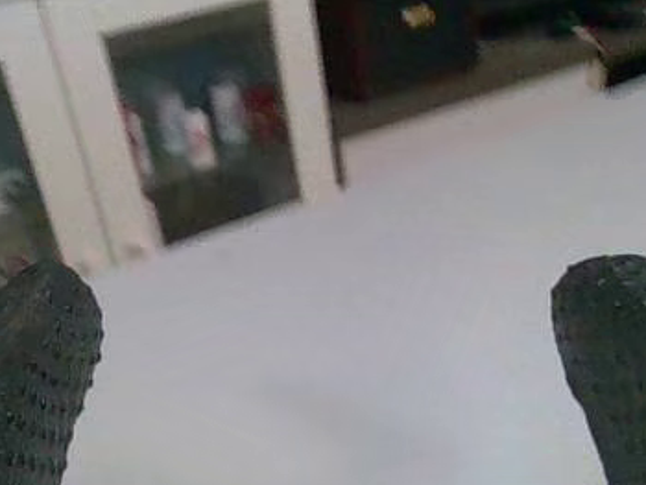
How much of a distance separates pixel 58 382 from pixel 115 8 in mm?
846

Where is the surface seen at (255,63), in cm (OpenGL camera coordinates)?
(-8.7, 23.0, -96.5)

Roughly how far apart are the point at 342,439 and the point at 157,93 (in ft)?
2.319

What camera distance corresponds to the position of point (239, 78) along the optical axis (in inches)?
37.90

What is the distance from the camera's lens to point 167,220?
966mm

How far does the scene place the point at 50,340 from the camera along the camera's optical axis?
0.276 ft

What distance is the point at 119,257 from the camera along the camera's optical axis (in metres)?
0.925

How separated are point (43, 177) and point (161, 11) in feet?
0.791

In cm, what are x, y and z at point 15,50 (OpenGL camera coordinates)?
(-34.3, 21.5, -81.6)

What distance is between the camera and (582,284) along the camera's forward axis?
100 mm

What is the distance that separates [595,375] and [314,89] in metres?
0.925

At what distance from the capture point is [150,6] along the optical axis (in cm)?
87.3

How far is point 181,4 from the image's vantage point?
88.9 centimetres

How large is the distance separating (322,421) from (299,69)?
0.733 meters

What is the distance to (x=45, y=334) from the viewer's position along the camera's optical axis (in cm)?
8.3

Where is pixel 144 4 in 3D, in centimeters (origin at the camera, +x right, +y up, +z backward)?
(-20.9, 27.9, -86.9)

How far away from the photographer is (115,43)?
86.8 centimetres

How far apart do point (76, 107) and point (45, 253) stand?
0.183m
